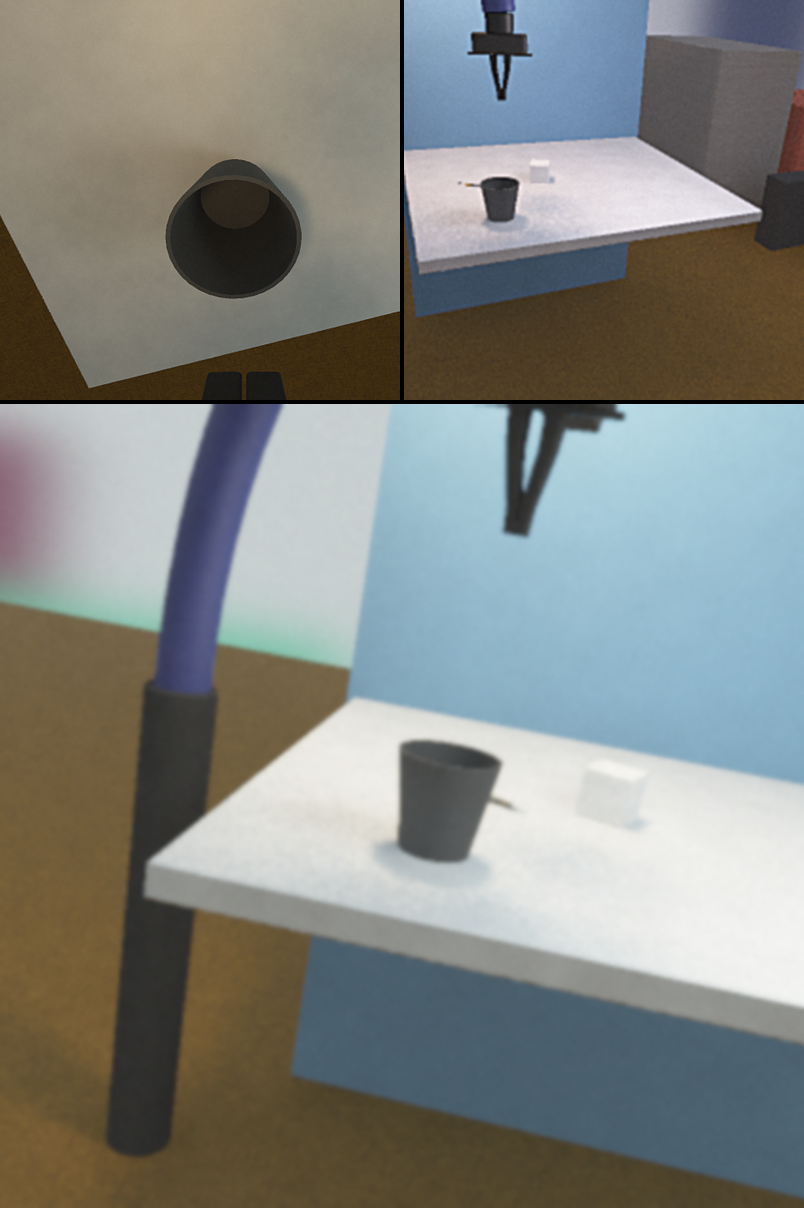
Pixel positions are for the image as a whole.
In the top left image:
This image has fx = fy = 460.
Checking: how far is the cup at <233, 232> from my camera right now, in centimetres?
Around 38.0 cm.
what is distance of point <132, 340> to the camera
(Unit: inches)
Close to 17.2 in.
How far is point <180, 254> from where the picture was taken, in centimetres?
Estimated at 31.7 cm.
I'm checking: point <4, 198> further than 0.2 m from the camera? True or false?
true
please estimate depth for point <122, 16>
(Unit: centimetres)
Roughly 33.9 cm from the viewpoint.
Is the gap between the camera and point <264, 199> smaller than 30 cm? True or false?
false
